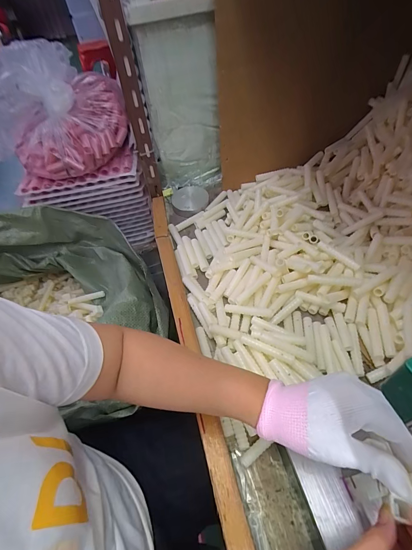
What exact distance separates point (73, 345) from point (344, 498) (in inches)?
12.33

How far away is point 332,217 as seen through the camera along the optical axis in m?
0.602

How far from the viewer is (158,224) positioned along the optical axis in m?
0.617

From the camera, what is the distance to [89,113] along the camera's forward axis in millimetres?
719

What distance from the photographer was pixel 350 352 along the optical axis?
0.428 m

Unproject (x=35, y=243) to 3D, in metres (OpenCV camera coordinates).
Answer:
(-0.435, -0.079, 0.733)

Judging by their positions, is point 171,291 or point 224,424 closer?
point 224,424

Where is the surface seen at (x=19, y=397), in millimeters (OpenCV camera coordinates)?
(-142, 94, 218)

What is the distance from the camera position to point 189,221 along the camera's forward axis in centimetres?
64.7

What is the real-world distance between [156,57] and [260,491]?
74.3cm

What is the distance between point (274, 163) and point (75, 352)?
70.0 centimetres

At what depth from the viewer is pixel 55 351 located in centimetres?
26.1

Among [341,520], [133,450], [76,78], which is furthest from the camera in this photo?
[76,78]

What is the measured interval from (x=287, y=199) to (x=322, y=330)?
28.7cm

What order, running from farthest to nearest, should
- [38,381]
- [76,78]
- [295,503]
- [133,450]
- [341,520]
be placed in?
[76,78], [133,450], [295,503], [341,520], [38,381]

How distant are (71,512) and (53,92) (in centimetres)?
79.3

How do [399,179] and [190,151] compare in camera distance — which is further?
[190,151]

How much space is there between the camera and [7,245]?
69.8 centimetres

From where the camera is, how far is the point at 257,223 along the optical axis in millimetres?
590

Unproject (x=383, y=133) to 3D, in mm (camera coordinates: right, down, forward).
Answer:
(386, -309, 624)

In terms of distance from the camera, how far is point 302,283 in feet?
1.554

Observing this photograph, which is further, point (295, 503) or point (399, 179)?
point (399, 179)

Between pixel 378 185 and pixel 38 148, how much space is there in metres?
0.782
